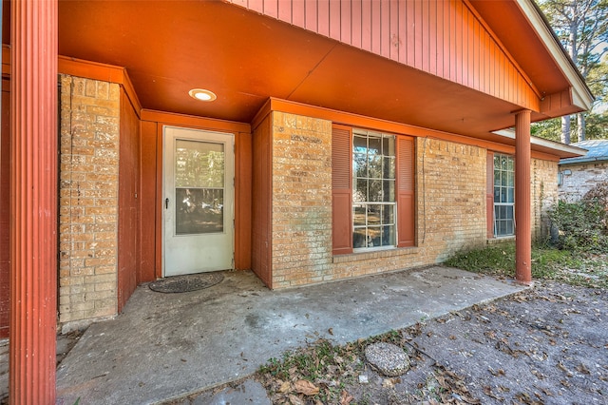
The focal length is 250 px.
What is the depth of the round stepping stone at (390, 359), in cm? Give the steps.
Edge pixels: (365, 347), (409, 369)
Physical size ≈ 39.5 cm
Size in the image = √((409 − 365)² + (369 − 347)²) = 49 px
Distance from the camera = focal length × physical size ÷ size in the image = 250 × 39.5 ÷ 49 = 201.5 cm
